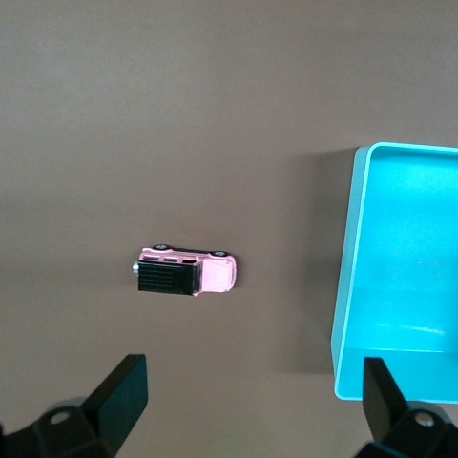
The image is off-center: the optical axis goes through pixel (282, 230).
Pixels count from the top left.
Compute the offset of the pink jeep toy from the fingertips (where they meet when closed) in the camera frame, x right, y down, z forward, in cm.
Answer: -13.2, -1.1, 29.3
